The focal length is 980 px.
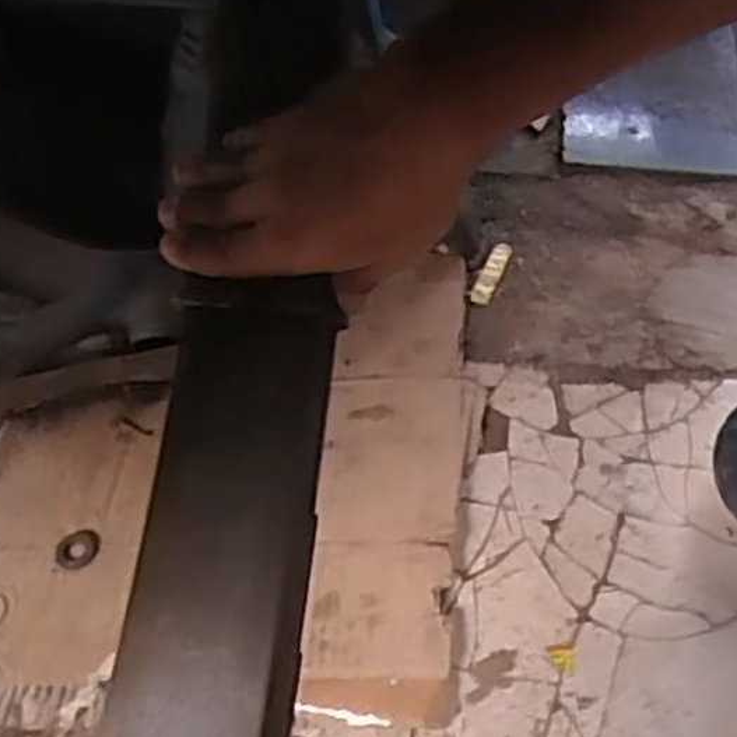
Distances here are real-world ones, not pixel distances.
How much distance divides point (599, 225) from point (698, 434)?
0.203 m

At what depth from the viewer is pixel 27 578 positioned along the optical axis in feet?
2.306

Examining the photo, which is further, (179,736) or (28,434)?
(28,434)

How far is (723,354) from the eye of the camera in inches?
27.85

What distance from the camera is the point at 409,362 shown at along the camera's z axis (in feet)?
2.500

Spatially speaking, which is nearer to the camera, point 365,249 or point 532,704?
point 365,249

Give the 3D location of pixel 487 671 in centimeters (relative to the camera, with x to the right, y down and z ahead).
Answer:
(7.6, 18.8, 63.1)

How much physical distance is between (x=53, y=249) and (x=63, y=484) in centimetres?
17.6

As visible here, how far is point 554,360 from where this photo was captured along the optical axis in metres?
0.742

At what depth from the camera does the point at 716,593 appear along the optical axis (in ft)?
2.044

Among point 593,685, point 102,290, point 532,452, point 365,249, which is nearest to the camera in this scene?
point 365,249

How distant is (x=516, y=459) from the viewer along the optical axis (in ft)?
2.316

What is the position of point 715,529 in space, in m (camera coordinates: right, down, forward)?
(0.231, 0.107, 0.645)

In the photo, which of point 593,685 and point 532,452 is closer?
point 593,685

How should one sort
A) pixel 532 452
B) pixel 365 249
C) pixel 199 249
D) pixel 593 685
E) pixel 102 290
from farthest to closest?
pixel 102 290 > pixel 532 452 > pixel 593 685 > pixel 199 249 > pixel 365 249

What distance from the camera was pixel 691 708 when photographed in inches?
23.30

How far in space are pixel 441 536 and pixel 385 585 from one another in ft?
0.161

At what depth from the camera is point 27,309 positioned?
31.98 inches

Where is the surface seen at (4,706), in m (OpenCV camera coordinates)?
(-0.220, 0.205, 0.662)

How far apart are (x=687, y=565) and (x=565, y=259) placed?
0.878 feet

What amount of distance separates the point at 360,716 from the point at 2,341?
1.222 ft

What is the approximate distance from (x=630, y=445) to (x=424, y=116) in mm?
410

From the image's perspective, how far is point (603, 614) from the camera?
2.074 feet
